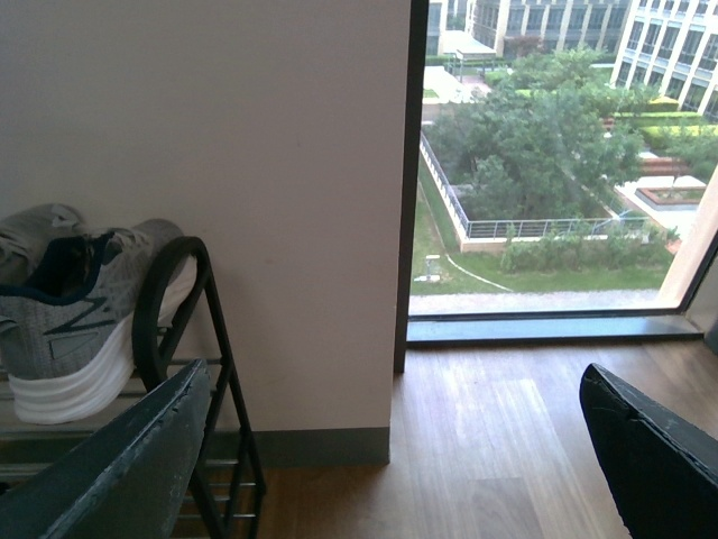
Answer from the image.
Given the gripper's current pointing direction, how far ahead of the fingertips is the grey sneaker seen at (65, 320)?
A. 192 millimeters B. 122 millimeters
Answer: A. 192 millimeters
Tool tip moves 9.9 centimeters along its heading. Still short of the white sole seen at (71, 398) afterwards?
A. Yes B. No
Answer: A. Yes
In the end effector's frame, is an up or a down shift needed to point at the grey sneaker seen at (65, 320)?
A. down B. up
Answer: A. down
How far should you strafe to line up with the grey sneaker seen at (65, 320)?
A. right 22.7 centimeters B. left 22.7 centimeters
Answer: B. left 22.7 centimeters
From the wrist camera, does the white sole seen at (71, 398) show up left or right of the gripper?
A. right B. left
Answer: B. left
